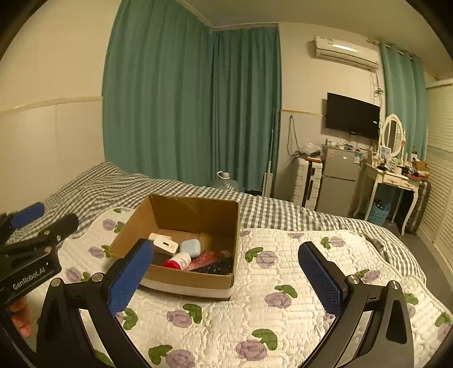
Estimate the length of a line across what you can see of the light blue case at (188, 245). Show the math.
Real size ~ 4.8 cm
Endpoints: (181, 242), (201, 251)
Apparent size = sqrt((201 - 181)**2 + (251 - 242)**2) = 22 px
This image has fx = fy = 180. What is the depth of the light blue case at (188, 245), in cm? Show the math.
Distance from the camera = focal length * real size / apparent size = 180 * 4.8 / 22 = 39.3 cm
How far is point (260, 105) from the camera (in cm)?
200.7
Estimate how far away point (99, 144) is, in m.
0.840
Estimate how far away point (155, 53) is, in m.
1.070
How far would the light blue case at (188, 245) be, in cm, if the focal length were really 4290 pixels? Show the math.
Distance from the camera = focal length * real size / apparent size = 4290 * 4.8 / 22 = 936.0 cm
